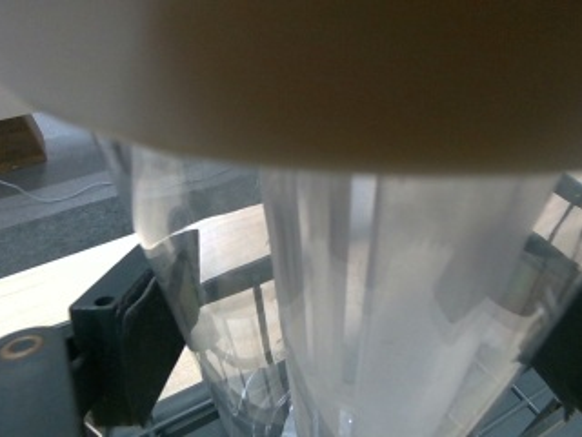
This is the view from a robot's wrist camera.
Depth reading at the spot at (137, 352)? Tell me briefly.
0.072 m, roughly.

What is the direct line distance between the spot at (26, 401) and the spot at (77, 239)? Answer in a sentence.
I get 1.383 m.

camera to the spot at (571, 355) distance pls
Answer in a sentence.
The camera is 0.071 m from the spot at (571, 355).

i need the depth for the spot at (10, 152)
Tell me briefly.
Looks like 1.577 m.

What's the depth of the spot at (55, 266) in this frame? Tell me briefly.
Around 0.297 m.

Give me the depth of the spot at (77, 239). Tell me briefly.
About 1.278 m.

